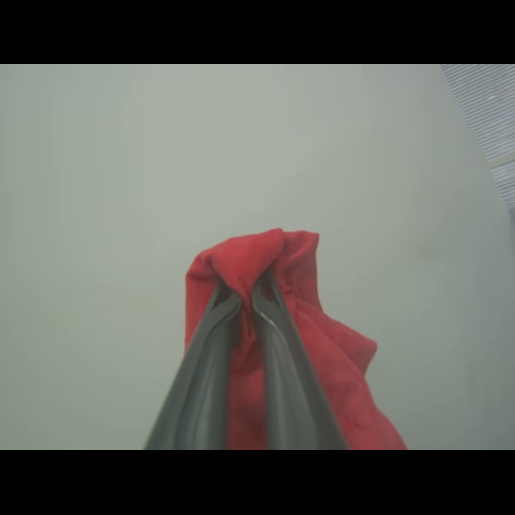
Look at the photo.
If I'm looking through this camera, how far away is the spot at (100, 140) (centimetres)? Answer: 51.1
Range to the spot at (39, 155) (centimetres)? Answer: 48.0
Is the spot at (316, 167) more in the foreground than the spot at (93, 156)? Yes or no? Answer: no
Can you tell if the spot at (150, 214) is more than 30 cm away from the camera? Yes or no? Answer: yes
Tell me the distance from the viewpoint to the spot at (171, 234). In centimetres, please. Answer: 51.7
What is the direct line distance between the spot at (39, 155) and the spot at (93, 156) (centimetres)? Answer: 9.7
